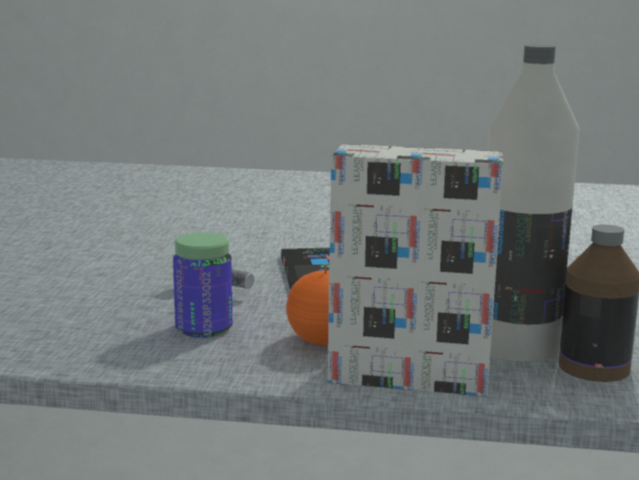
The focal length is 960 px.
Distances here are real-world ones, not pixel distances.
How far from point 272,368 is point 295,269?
28.1 cm

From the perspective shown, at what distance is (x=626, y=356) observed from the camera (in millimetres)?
934

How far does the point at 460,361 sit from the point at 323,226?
59.1 centimetres

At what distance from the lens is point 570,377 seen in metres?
0.943

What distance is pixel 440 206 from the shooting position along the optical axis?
2.808 feet

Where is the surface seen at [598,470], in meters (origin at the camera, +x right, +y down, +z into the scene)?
(0.680, 0.561, 2.347)

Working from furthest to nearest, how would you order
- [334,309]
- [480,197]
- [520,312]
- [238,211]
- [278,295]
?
[238,211] → [278,295] → [520,312] → [334,309] → [480,197]

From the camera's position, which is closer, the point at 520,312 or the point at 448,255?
the point at 448,255

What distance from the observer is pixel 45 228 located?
4.675 feet

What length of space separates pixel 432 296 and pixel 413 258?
0.040 metres

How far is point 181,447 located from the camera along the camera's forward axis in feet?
7.979

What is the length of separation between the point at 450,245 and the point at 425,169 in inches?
2.85

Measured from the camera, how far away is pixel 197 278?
1.004 m

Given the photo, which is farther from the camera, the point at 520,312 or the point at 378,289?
the point at 520,312

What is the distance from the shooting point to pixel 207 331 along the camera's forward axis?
1022 millimetres

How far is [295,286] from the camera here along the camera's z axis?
39.43 inches

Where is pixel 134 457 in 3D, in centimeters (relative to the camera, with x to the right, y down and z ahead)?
(-45.8, 53.6, 238.4)
